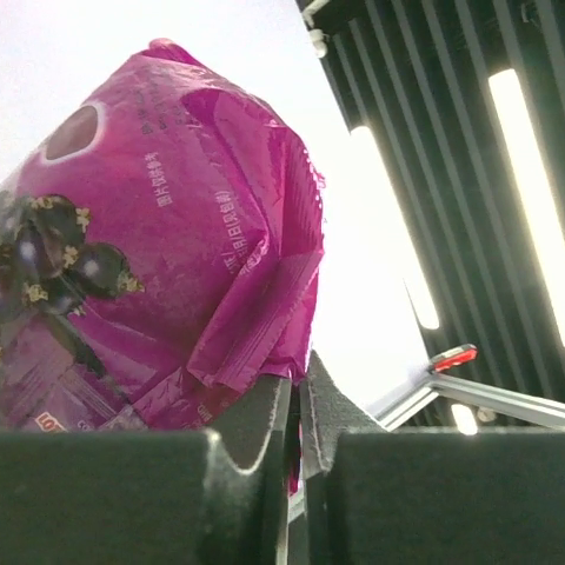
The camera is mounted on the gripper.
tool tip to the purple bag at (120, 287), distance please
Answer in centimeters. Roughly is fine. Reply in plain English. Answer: The gap from the gripper tips to the purple bag at (120, 287) is around 5 centimeters.
